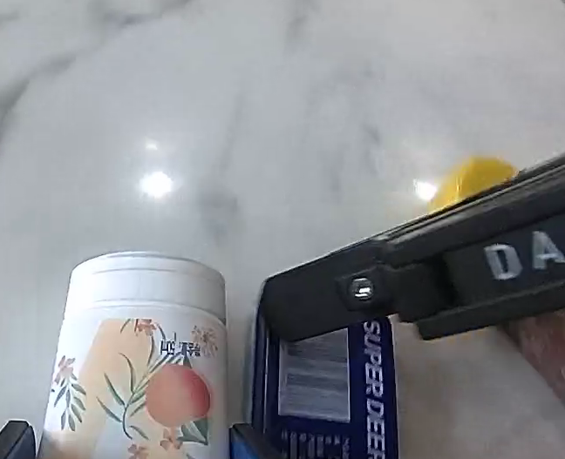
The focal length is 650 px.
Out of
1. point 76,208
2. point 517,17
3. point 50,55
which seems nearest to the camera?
point 76,208

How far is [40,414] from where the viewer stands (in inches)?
6.46

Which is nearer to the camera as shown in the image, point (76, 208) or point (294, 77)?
point (76, 208)

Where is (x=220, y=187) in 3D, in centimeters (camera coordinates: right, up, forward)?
(-2.2, 1.5, 22.8)

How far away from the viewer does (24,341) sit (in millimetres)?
174

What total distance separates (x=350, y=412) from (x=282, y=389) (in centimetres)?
2.1

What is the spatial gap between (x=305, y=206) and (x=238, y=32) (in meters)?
0.10

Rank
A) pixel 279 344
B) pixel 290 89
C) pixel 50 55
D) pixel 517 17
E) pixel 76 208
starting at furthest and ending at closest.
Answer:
pixel 517 17
pixel 290 89
pixel 50 55
pixel 76 208
pixel 279 344

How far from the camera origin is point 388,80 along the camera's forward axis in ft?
0.97

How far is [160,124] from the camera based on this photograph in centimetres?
23.7

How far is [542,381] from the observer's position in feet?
0.73

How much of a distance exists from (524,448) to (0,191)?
0.651 feet

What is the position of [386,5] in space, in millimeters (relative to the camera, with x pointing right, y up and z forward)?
(60, 120, 335)

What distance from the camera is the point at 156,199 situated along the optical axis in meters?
0.22

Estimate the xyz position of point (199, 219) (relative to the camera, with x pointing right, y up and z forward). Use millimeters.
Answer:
(-28, 4, 218)

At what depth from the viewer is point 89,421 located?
13.0 centimetres

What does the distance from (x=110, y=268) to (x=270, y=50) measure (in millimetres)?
163

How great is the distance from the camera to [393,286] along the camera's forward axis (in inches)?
5.62

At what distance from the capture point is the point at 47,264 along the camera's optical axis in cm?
19.1

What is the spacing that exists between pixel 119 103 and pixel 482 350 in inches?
6.33

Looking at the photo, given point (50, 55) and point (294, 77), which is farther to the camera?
point (294, 77)

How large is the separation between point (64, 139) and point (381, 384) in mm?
135
